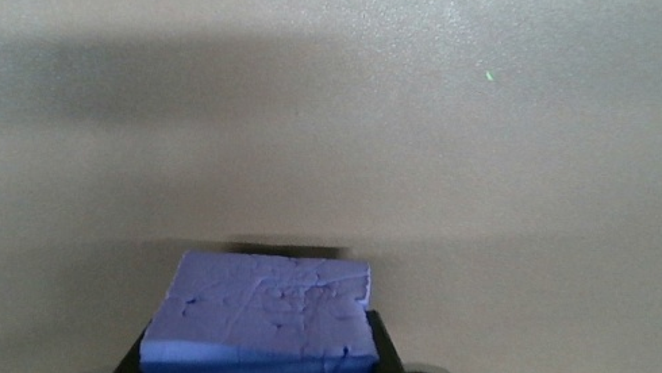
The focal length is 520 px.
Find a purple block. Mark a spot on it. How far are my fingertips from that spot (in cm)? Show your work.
Where the fingertips would meet: pixel (267, 331), depth ≈ 16.4 cm
Purple block: pixel (258, 352), depth ≈ 11.9 cm
Forward = object depth − fingertip depth = 11.9 − 16.4 = -4.5 cm
Right of the fingertips ≈ 0.1 cm
Down from the fingertips ≈ -1.2 cm
Straight-line distance = √(forward² + right² + down²) = √((-4.5)² + 0.1² + (-1.2)²) = 4.7 cm
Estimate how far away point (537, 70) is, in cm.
17.9
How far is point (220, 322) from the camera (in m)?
0.128
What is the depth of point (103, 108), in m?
0.179
